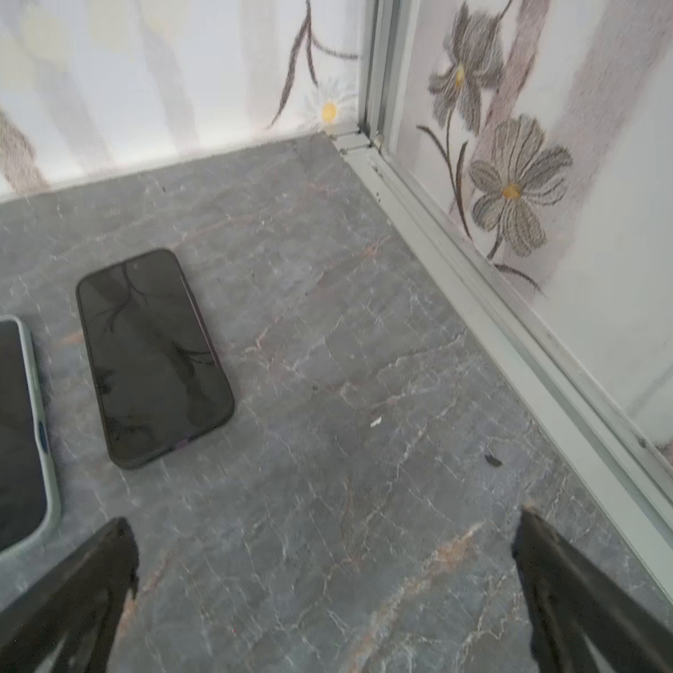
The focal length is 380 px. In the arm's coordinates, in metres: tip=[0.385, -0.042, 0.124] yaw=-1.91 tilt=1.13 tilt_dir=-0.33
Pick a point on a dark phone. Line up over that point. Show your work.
Dark phone: pixel (154, 358)
Where the gripper would land: (323, 590)
Offset right in the image ≈ -0.108 m
Offset up in the image ≈ 0.118 m
Image right, in the arm's axes = (cos(yaw), sin(yaw)) = (cos(-1.91), sin(-1.91)) = (-0.333, -0.943)
Image up, in the arm's axes = (-sin(yaw), cos(yaw)) = (0.943, -0.333)
Move = offset right × image right + offset up × image up = -0.108 × (-0.333, -0.943) + 0.118 × (0.943, -0.333) = (0.147, 0.063) m
New position = tip + move = (0.385, -0.042) + (0.147, 0.063) = (0.532, 0.021) m
Distance to move = √(0.147² + 0.063²) = 0.160 m
Lined up before moving (within 0.02 m)? 0.160 ≥ 0.02, so no
